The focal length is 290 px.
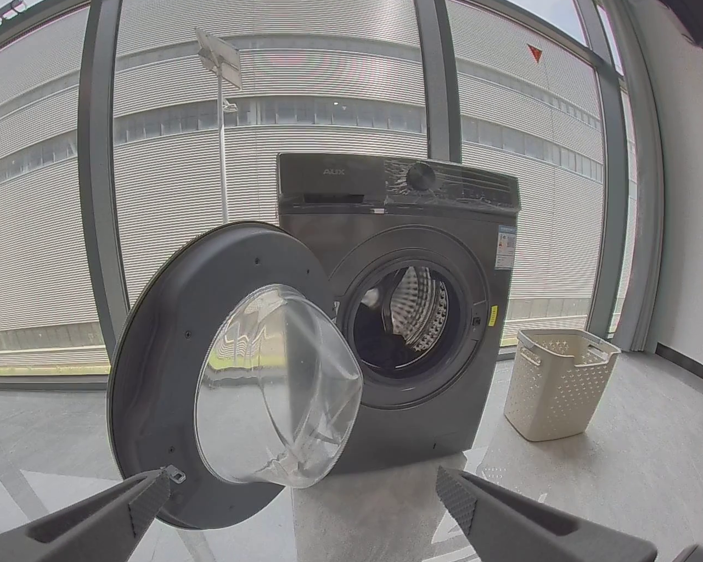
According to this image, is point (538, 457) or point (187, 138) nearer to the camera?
point (538, 457)

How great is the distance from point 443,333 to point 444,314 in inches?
2.02

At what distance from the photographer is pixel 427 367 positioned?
0.722 meters

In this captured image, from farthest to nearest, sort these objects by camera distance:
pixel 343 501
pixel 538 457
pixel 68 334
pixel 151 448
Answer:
pixel 68 334 → pixel 538 457 → pixel 343 501 → pixel 151 448

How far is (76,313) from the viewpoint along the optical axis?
0.981 metres

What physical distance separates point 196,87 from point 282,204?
3.159 ft

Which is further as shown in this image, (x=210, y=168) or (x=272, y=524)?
(x=210, y=168)

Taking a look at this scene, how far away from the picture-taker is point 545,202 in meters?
1.501

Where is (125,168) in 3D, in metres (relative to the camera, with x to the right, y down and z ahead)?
(-0.937, -0.532, 0.971)

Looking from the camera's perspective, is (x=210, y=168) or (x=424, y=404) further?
(x=210, y=168)

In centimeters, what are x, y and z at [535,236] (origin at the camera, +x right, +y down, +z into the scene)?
(104.0, -27.6, 152.6)

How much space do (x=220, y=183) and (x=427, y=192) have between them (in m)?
0.880

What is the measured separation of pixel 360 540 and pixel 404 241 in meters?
0.701

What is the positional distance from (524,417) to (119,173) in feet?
6.211

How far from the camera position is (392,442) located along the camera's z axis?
2.387 ft

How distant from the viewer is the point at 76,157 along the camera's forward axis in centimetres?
85.8

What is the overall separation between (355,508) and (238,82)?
157.1cm

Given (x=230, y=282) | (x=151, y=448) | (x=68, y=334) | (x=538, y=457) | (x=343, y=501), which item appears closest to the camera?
(x=151, y=448)

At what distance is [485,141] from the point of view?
4.328 feet

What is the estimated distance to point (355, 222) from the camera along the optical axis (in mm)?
586

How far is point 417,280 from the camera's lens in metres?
0.695

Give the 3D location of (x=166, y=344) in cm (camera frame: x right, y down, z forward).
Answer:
(-16.5, 5.4, 21.7)

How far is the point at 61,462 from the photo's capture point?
52.1cm
